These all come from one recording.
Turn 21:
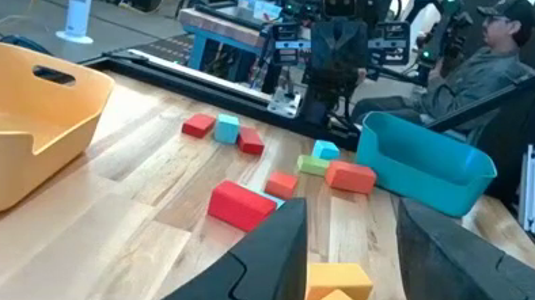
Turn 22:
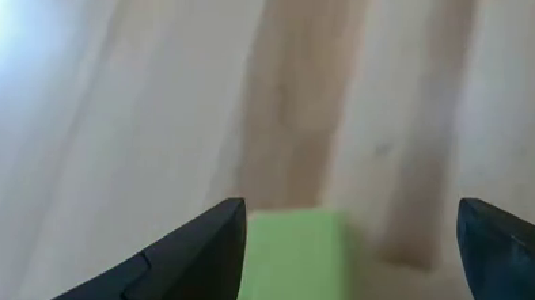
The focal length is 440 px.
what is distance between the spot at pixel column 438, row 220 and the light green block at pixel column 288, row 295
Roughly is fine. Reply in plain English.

Roughly 6 cm.

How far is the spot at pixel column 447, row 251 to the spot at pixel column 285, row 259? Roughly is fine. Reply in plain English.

Somewhere around 6 cm.

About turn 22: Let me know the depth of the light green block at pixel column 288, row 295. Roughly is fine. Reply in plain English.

Approximately 15 cm.

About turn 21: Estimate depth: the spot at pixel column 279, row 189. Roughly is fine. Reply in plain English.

That's 49 cm.

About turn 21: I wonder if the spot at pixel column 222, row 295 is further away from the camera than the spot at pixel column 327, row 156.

No.

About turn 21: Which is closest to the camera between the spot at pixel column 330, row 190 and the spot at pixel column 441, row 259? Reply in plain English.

The spot at pixel column 441, row 259 is nearer the lens.

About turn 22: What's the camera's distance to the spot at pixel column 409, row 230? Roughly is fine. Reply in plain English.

Around 15 cm.

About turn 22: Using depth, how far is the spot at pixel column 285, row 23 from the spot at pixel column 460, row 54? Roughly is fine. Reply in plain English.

I get 7 cm.

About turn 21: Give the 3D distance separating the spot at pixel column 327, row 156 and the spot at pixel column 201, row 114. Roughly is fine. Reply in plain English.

About 20 cm, straight-line.

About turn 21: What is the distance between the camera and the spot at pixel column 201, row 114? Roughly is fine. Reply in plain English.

Roughly 67 cm.

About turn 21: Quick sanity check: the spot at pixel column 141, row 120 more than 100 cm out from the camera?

No.

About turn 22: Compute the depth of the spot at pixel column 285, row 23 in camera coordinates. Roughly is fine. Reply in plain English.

Its depth is about 18 cm.

